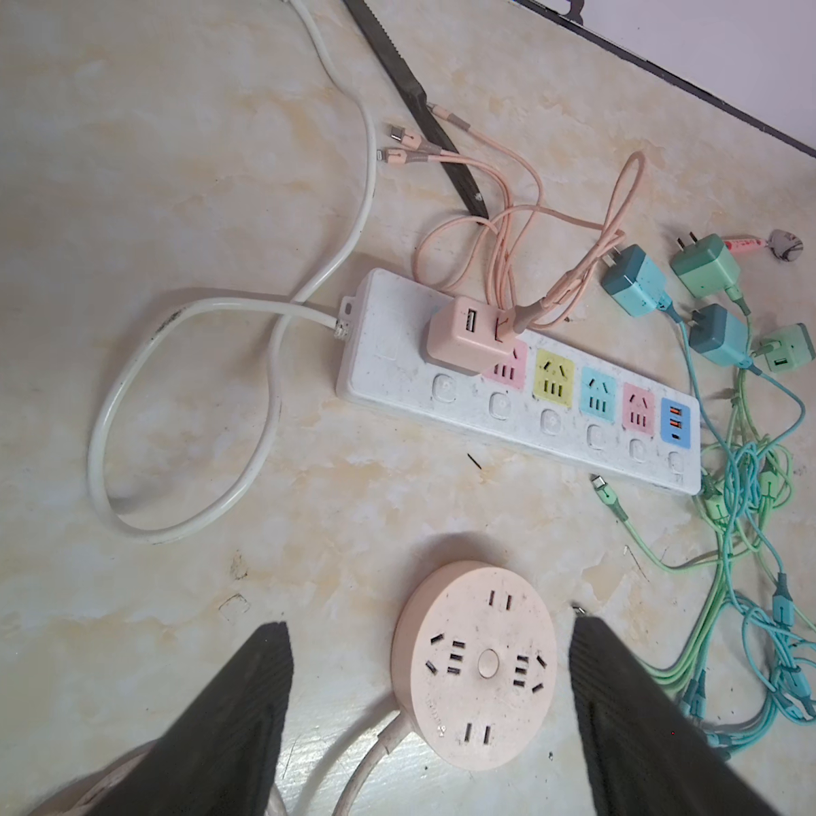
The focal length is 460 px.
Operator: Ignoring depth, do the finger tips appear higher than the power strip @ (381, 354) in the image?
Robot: No.
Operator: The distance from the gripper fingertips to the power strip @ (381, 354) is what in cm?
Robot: From the end effector fingertips to the power strip @ (381, 354) it is 19.1 cm.
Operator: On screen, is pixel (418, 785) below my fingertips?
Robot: Yes.
